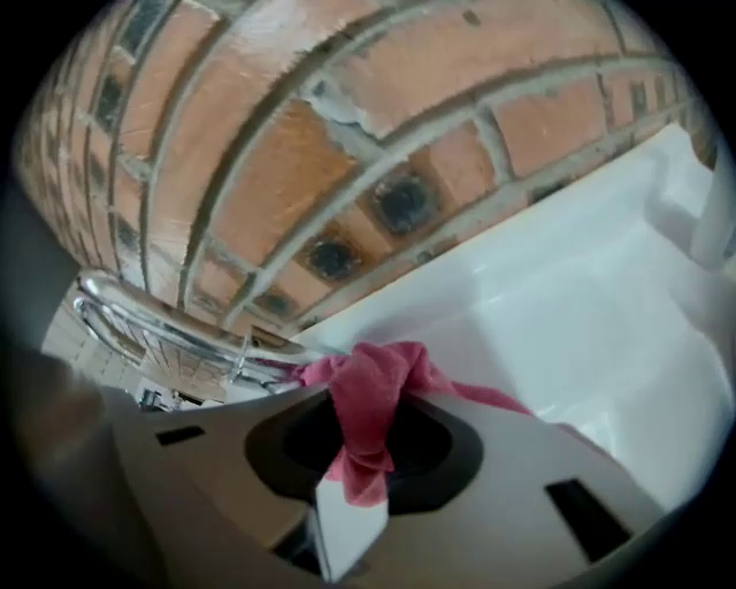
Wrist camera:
Input: Pick the farther one: pixel (x=337, y=258) or the pink cloth near (x=373, y=397).
Output: pixel (x=337, y=258)
Input: Pixel (x=369, y=316) — depth (inches)? Leave out the unit.
Output: 6.0
Input: Out of pixel (x=489, y=307) and pixel (x=353, y=448), which is closer in?
Output: pixel (x=353, y=448)
